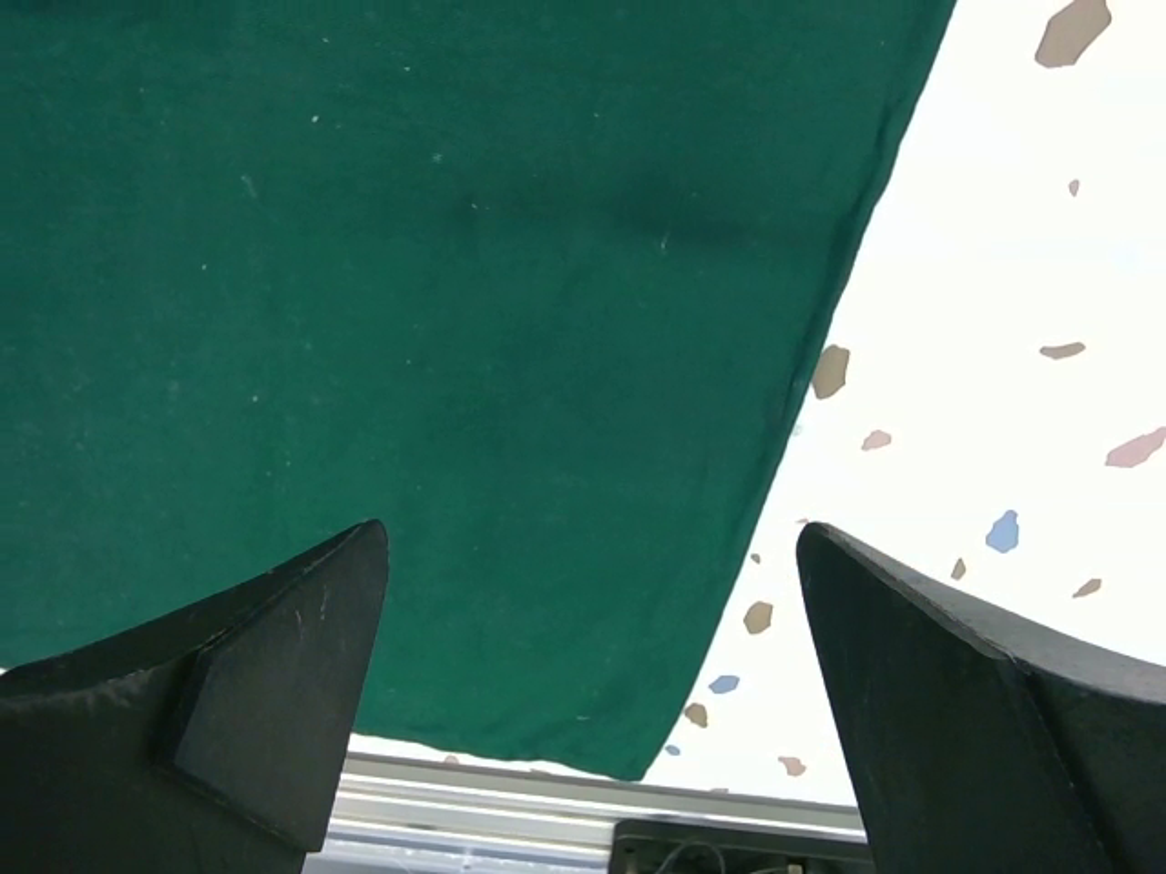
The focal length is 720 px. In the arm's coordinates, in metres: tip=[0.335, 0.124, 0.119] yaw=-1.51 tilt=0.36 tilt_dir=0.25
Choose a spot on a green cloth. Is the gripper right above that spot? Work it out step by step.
Green cloth: at (480, 277)
Spot straight below the gripper: (615, 345)
Offset right in the picture ≈ -0.044 m
Offset up in the picture ≈ 0.023 m
Picture right, in the arm's axes = (cos(yaw), sin(yaw)) = (cos(-1.51), sin(-1.51)) = (0.061, -0.998)
Picture up, in the arm's axes = (-sin(yaw), cos(yaw)) = (0.998, 0.061)
Move = offset right × picture right + offset up × picture up = -0.044 × (0.061, -0.998) + 0.023 × (0.998, 0.061) = (0.020, 0.045) m
Target = tip + move = (0.335, 0.124) + (0.020, 0.045) = (0.355, 0.169) m
Length of the move = √(0.020² + 0.045²) = 0.049 m
Lined up (within 0.02 m)? 0.049 ≥ 0.02, so no
